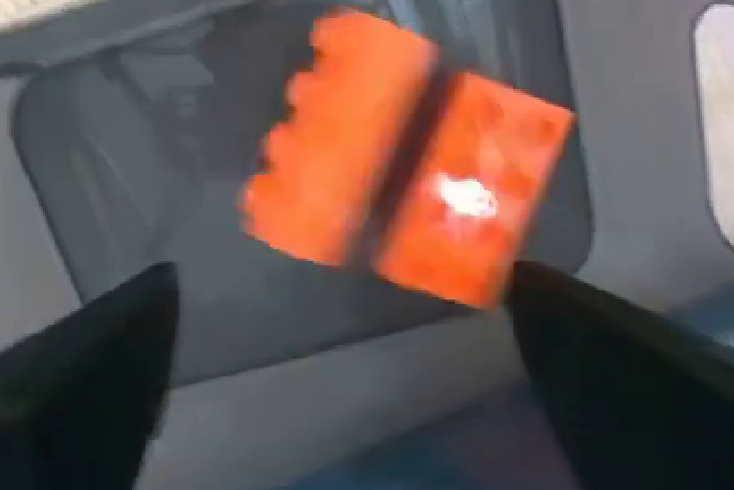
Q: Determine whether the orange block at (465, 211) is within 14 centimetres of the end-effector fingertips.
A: yes
